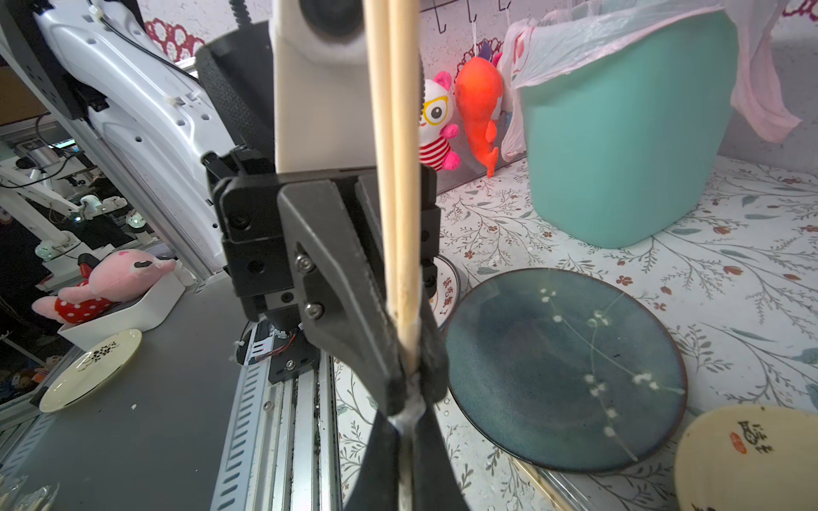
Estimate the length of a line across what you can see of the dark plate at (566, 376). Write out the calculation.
Real size ≈ 20.8 cm
Edges: (566, 270), (566, 472)
Size in the image = 472 − 270 = 202 px
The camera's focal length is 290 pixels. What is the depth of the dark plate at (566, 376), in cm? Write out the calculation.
Distance from the camera = focal length × real size / size in the image = 290 × 20.8 / 202 = 29.9 cm
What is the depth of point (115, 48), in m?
0.237
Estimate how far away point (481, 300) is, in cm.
36.5
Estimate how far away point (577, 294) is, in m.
0.339
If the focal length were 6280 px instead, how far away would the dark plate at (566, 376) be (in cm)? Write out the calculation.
Distance from the camera = focal length × real size / size in the image = 6280 × 20.8 / 202 = 646.7 cm
